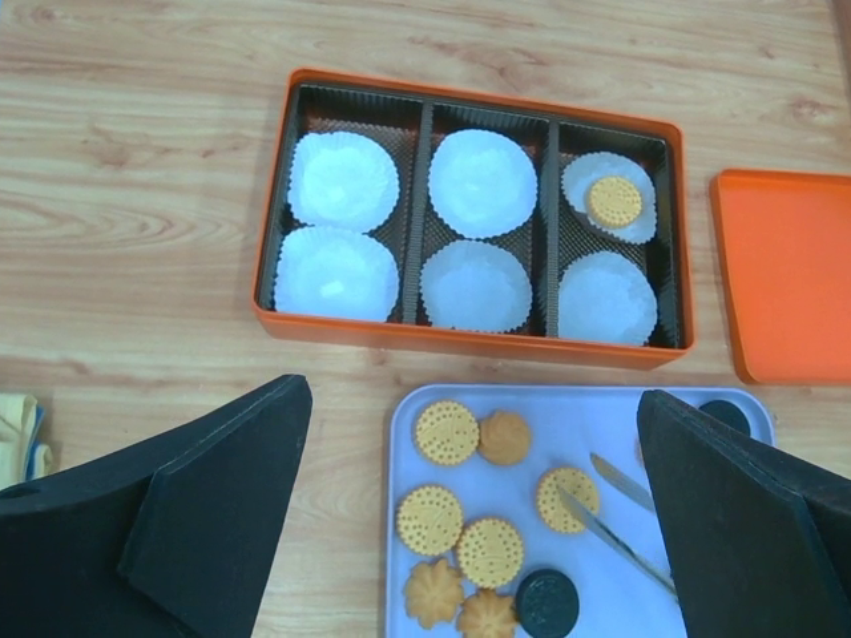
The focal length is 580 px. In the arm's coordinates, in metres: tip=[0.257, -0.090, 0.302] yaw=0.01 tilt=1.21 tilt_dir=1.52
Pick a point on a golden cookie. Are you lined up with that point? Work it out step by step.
Golden cookie: at (430, 512)
Going straight down, the gripper lands at: (409, 474)
Offset right in the picture ≈ 0.015 m
Offset up in the picture ≈ -0.026 m
Picture right, in the arm's axes = (cos(yaw), sin(yaw)) = (cos(0.01), sin(0.01)) = (1.000, 0.010)
Picture up, in the arm's axes = (-sin(yaw), cos(yaw)) = (-0.010, 1.000)
Move = offset right × picture right + offset up × picture up = 0.015 × (1.000, 0.010) + (-0.026) × (-0.010, 1.000) = (0.015, -0.026) m
New position = tip + move = (0.257, -0.090) + (0.015, -0.026) = (0.272, -0.116) m
Length of the move = √(0.015² + (-0.026)²) = 0.030 m
Lined up (within 0.02 m)? 0.030 ≥ 0.02, so no
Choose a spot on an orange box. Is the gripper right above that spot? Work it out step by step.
Orange box: at (403, 113)
Going straight down, the gripper lands at: (409, 474)
Offset right in the picture ≈ -0.024 m
Offset up in the picture ≈ 0.280 m
Picture right, in the arm's axes = (cos(yaw), sin(yaw)) = (cos(0.01), sin(0.01)) = (1.000, 0.010)
Picture up, in the arm's axes = (-sin(yaw), cos(yaw)) = (-0.010, 1.000)
Move = offset right × picture right + offset up × picture up = -0.024 × (1.000, 0.010) + 0.280 × (-0.010, 1.000) = (-0.027, 0.280) m
New position = tip + move = (0.257, -0.090) + (-0.027, 0.280) = (0.230, 0.190) m
Length of the move = √((-0.027)² + 0.280²) = 0.281 m
Lined up (within 0.02 m)? 0.281 ≥ 0.02, so no
